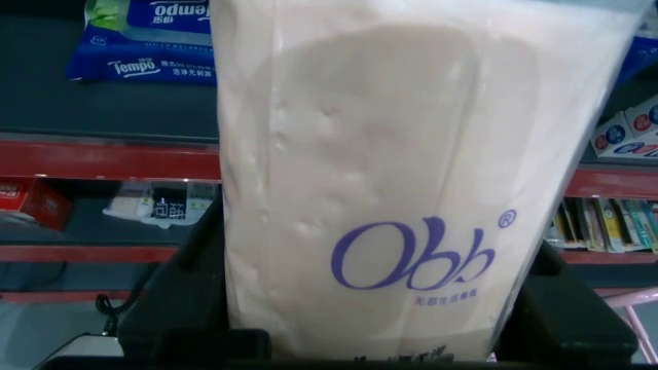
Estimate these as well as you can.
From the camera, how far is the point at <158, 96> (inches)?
13 in
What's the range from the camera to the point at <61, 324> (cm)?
98 cm
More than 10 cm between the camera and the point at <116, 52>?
yes
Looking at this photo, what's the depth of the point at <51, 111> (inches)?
12 in
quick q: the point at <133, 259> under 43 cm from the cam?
no
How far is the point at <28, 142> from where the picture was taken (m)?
0.29 m
